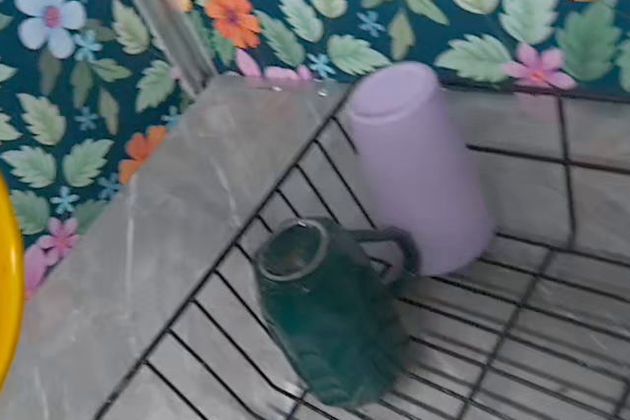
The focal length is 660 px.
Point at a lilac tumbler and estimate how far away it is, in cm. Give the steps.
Location: (418, 168)
Edge pixels: (387, 67), (449, 273)
Size in pixels = √((449 − 387)² + (273 − 67)²) = 215 px
Actual size ≈ 14.5 cm
Distance from the camera = focal length × actual size / size in pixels = 660 × 14.5 / 215 = 44.5 cm
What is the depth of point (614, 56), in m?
0.547
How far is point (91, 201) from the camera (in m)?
0.891
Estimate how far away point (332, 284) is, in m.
0.396
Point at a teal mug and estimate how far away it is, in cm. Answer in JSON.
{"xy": [332, 318], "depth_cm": 40.4}
